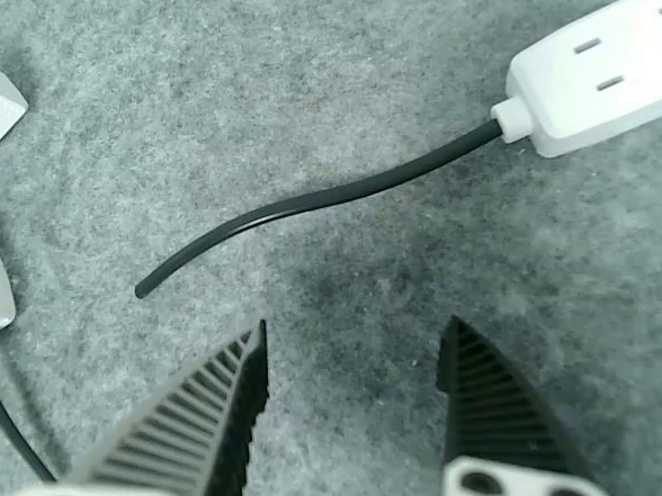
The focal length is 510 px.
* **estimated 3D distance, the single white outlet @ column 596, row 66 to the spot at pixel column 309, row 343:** 10.2 cm
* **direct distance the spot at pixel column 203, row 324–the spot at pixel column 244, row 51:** 8.6 cm
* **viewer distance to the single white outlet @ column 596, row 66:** 12.4 cm
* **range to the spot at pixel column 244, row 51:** 15.9 cm
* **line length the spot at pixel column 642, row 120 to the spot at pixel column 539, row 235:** 3.7 cm
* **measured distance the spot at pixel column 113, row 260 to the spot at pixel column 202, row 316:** 3.6 cm
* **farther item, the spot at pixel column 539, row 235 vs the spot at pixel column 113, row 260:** the spot at pixel column 113, row 260
